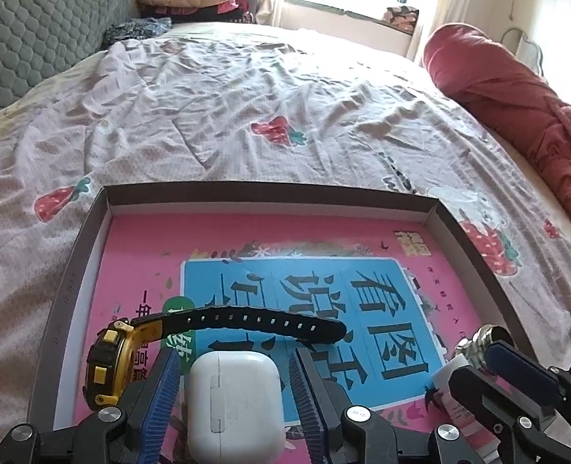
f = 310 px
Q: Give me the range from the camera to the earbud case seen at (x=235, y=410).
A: 11.4 cm.
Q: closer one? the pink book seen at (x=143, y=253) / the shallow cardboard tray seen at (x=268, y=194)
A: The pink book.
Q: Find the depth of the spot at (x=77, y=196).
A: 20.6 cm.
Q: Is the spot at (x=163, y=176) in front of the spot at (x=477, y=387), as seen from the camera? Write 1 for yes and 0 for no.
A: 0
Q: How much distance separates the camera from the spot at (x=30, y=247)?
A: 17.8 cm.
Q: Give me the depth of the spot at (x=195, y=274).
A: 19.1 cm.
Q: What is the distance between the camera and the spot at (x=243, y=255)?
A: 21.1 cm.
